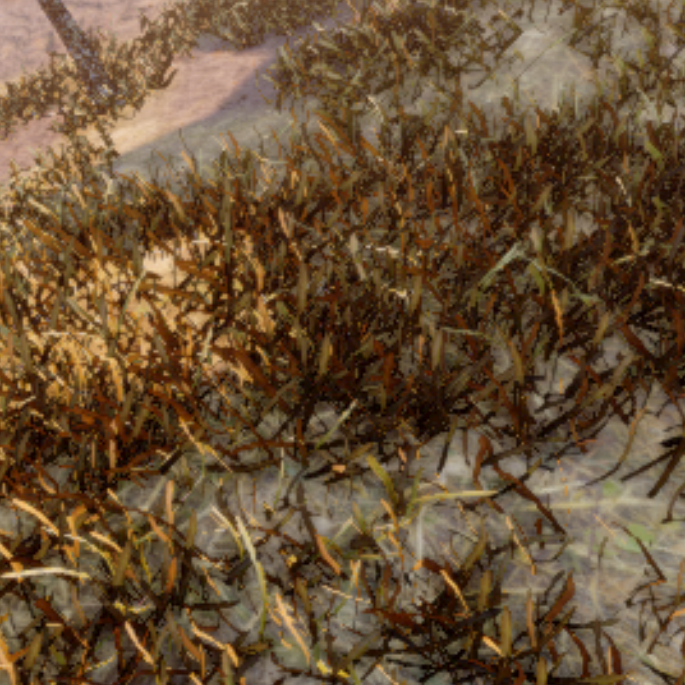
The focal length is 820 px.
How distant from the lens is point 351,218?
15.8ft

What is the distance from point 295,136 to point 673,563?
3990 mm

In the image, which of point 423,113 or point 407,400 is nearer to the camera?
point 407,400

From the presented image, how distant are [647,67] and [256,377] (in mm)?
3910

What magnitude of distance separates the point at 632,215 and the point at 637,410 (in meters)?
0.96

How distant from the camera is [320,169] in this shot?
501 cm

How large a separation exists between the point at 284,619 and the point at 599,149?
3362 mm

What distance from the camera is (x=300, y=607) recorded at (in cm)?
282

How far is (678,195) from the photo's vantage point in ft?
13.3

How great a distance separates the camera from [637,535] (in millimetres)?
3061

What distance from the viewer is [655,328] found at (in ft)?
12.1

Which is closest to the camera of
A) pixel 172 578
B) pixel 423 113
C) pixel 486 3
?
pixel 172 578

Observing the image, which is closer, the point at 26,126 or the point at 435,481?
the point at 435,481

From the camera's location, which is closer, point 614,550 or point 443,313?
point 614,550

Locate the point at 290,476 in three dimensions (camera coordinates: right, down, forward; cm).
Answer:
(-23, 53, 326)

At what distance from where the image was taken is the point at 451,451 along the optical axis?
3.36 metres

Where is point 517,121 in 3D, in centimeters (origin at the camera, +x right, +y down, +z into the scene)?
(97, -129, 503)

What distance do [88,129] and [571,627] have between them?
760cm

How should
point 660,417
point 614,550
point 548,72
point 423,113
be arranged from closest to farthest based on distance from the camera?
point 614,550, point 660,417, point 423,113, point 548,72

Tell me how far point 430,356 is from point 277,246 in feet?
4.16

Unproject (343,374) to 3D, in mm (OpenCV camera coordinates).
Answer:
(-20, 130, 3372)

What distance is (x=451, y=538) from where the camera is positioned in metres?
2.89

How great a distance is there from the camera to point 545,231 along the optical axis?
4.11m
